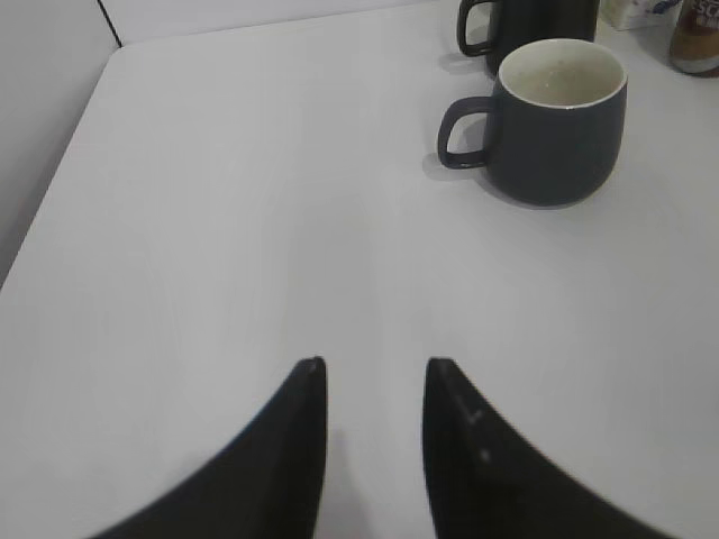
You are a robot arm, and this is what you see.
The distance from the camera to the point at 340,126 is 46.9 cm.
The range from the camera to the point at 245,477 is 7.4 cm.
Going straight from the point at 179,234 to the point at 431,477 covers 33.5 cm.
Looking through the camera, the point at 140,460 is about 29.2 cm away.
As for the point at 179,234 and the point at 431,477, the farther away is the point at 179,234.
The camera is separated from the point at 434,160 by 42.6 cm.
